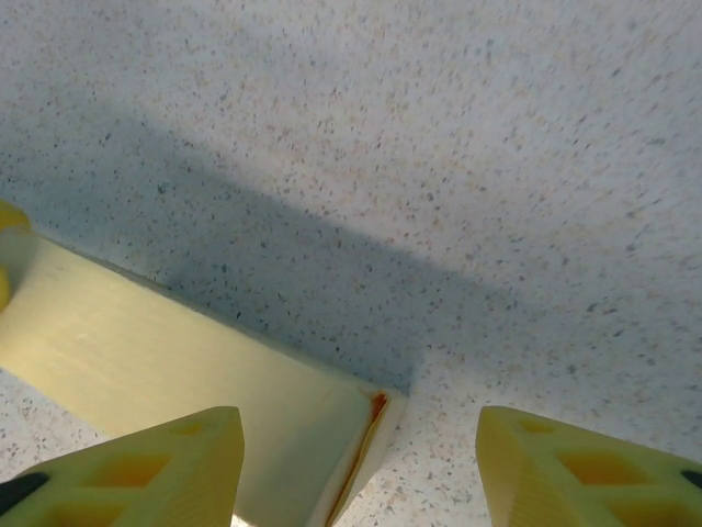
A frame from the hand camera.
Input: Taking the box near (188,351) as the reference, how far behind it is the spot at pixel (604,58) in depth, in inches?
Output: 4.6 inches
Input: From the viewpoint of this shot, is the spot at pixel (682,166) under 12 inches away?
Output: Yes
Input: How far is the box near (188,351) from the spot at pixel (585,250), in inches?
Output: 7.5 inches
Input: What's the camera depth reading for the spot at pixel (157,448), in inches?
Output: 2.8 inches
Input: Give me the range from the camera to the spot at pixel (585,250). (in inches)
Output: 8.4 inches
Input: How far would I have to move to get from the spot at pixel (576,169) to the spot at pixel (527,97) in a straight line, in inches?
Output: 2.0 inches
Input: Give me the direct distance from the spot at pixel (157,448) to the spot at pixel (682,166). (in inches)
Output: 10.3 inches
